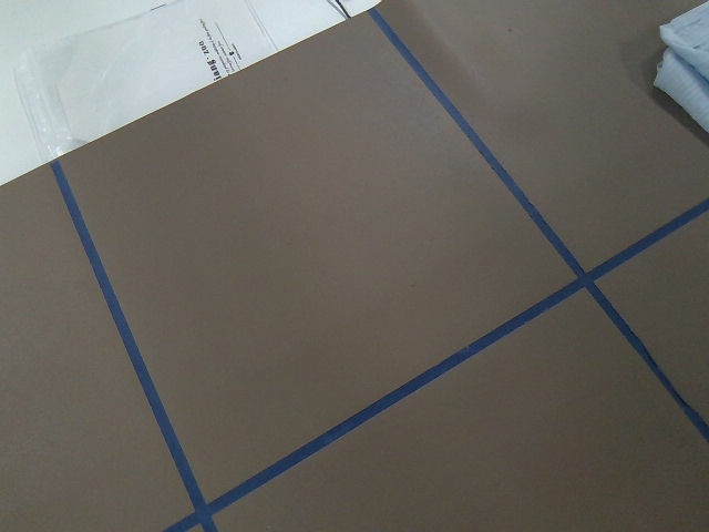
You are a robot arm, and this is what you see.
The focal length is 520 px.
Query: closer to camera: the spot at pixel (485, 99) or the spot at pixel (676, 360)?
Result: The spot at pixel (676, 360).
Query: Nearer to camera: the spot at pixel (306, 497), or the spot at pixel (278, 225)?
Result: The spot at pixel (306, 497).
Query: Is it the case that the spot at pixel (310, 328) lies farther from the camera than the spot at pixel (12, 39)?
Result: No.
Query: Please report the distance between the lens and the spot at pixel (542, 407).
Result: 45.0 cm.
